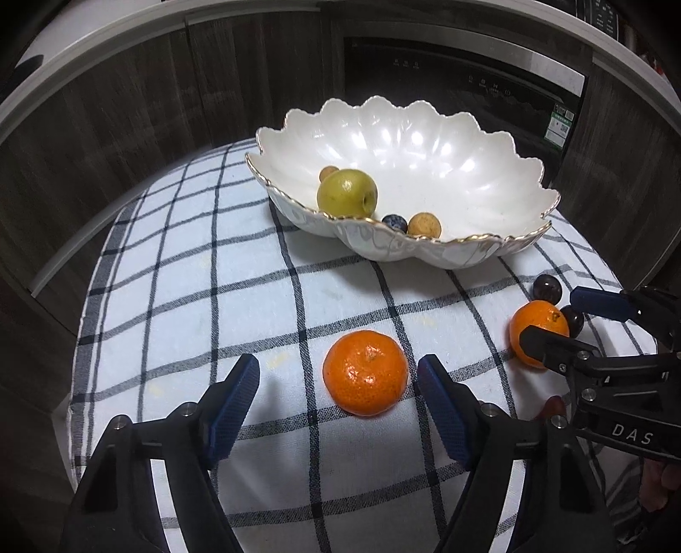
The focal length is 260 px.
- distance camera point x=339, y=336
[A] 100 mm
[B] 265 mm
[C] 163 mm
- [C]
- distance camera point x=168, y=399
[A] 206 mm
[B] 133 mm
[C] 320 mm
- [B]
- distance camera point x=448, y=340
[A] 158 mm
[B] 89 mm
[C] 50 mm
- [A]
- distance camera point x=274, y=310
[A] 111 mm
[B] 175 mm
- [B]
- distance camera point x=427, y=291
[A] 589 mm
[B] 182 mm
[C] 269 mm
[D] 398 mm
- [B]
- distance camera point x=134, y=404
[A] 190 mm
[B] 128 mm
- [B]
